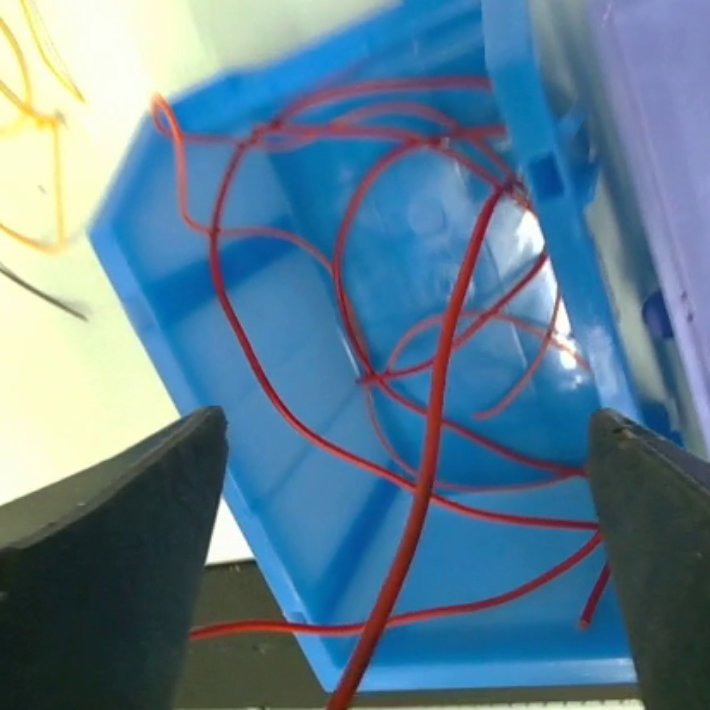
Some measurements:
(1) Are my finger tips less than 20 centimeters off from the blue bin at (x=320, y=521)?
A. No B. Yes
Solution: B. Yes
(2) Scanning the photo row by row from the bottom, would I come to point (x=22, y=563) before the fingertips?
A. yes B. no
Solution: A. yes
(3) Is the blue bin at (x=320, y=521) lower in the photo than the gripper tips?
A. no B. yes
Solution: B. yes
